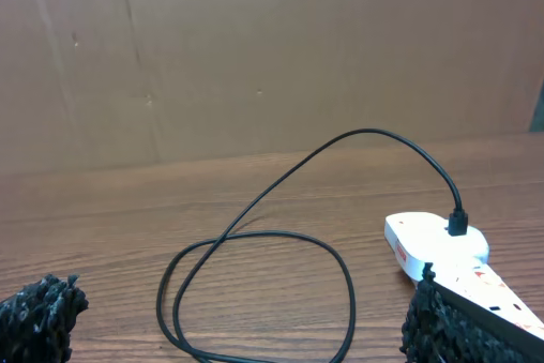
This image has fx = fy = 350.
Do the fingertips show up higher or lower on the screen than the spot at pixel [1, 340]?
The fingertips are higher in the picture.
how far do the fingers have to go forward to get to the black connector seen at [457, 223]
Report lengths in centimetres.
17.4 cm in the pointing direction.
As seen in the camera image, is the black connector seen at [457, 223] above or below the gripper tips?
The black connector seen at [457, 223] appears above the gripper tips in the camera image.
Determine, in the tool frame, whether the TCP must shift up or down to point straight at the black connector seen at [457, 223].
The gripper should go down.
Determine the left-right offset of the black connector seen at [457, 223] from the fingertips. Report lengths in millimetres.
Maybe 178 mm to the right.
